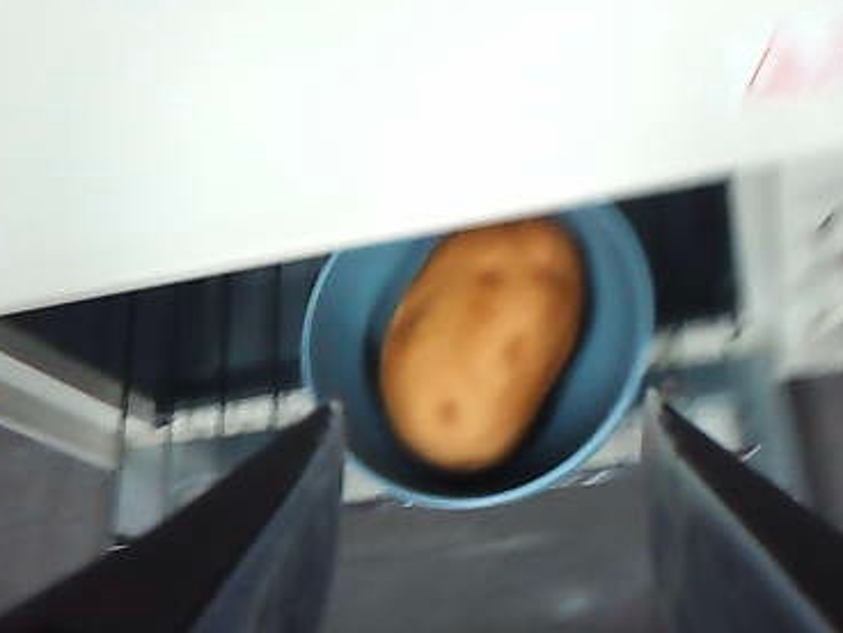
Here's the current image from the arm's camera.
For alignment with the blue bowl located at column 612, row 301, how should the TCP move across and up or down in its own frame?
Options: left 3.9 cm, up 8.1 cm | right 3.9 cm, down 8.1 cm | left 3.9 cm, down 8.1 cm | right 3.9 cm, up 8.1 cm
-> right 3.9 cm, down 8.1 cm
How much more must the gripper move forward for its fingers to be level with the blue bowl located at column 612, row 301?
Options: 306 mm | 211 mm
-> 211 mm
